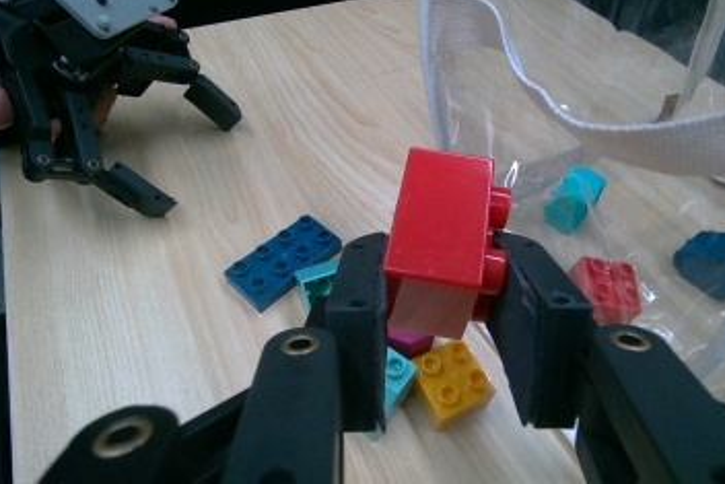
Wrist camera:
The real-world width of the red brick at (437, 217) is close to 2.4 centimeters.
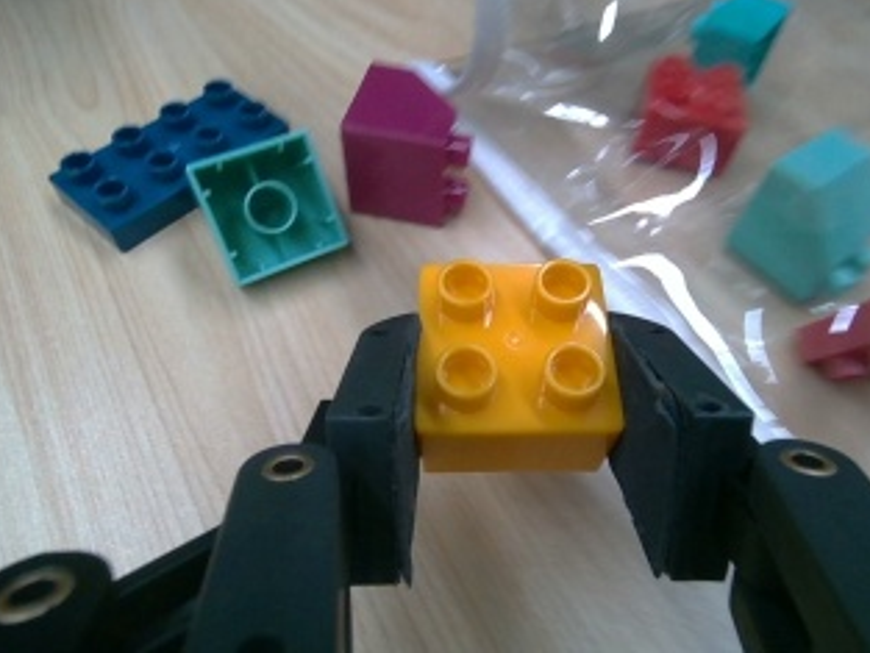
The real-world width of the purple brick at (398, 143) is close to 3.5 centimeters.
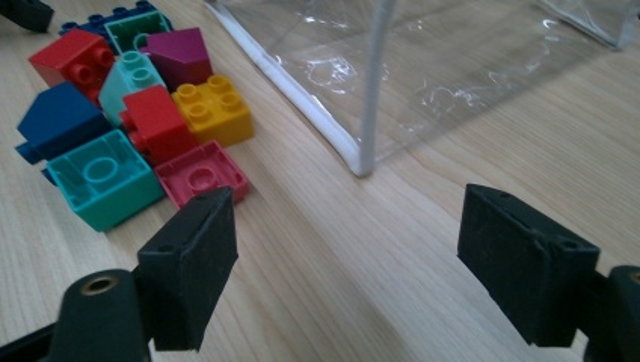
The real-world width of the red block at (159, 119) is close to 2.4 centimeters.
